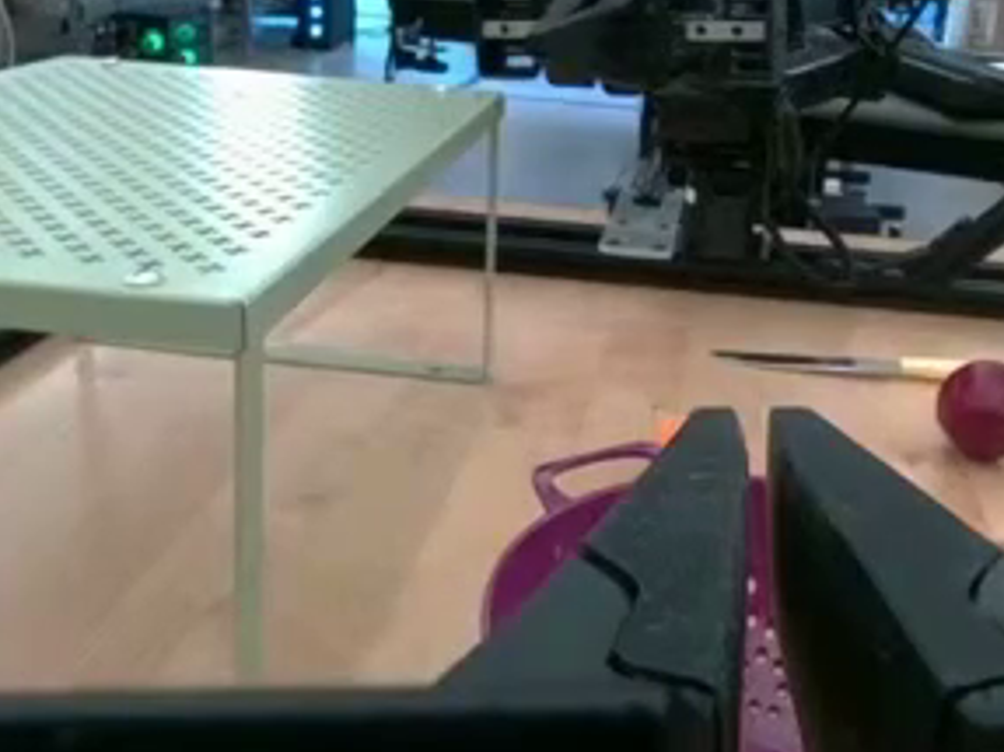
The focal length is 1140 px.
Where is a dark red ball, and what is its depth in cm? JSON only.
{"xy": [988, 400], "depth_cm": 54.3}
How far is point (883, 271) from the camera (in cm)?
76.5
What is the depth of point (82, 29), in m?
3.62
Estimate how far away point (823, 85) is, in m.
0.88
